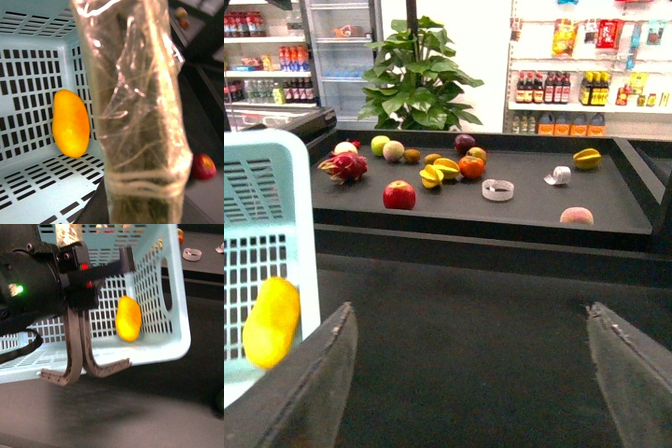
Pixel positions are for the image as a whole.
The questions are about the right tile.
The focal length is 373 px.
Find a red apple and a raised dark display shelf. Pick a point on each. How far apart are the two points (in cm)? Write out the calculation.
Red apple: at (400, 196), depth ≈ 105.5 cm
Raised dark display shelf: at (527, 200), depth ≈ 114.1 cm
Difference across the image ≈ 38.1 cm
Depth difference = 114.1 - 105.5 = 8.6 cm
Total distance = sqrt(difference across the image^2 + depth difference^2) = sqrt(38.1^2 + 8.6^2) = 39.1 cm
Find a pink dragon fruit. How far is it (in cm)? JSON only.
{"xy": [345, 167], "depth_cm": 123.3}
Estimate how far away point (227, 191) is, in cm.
44.8
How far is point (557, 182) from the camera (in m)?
1.217
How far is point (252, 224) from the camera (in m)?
0.535
